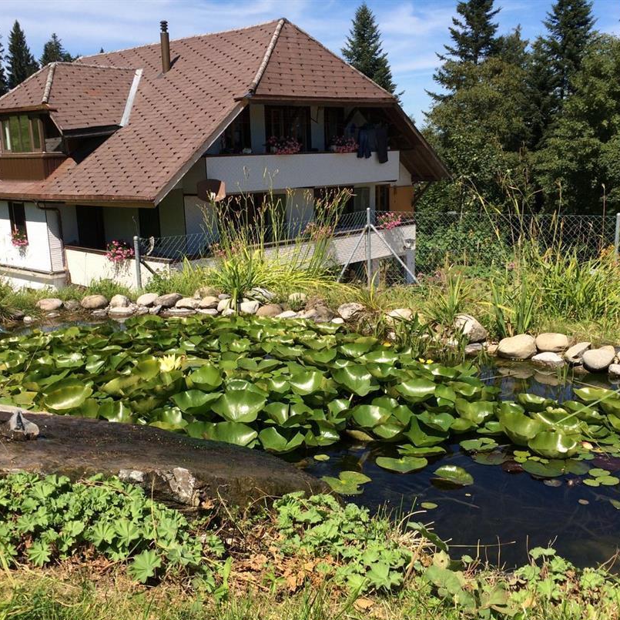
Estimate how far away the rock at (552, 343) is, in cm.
842.2
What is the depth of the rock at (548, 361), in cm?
832.0
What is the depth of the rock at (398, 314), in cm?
924.2
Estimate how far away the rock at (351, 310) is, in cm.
1010.9
